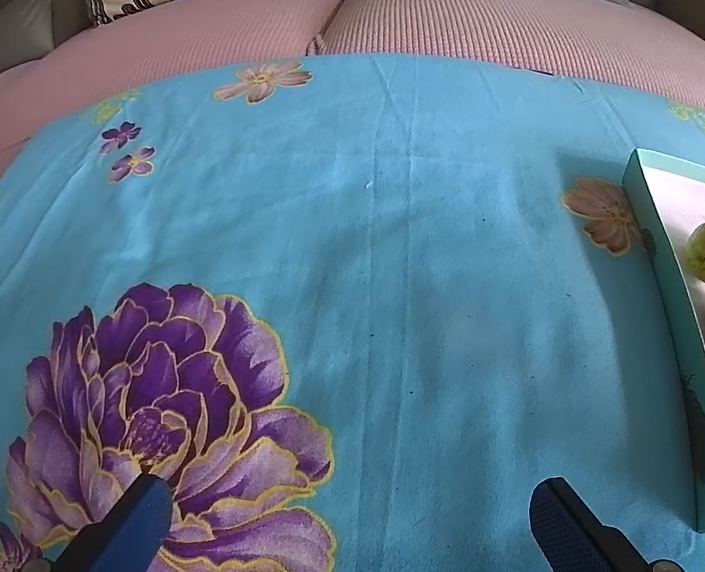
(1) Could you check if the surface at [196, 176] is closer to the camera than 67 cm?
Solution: Yes
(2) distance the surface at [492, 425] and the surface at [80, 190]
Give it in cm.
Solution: That's roughly 32.5 cm.
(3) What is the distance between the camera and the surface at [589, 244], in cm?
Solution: The depth is 21.9 cm.
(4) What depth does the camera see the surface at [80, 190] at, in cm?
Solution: The surface at [80, 190] sits about 28.5 cm away.
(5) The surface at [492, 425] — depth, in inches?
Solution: Roughly 6.3 in.
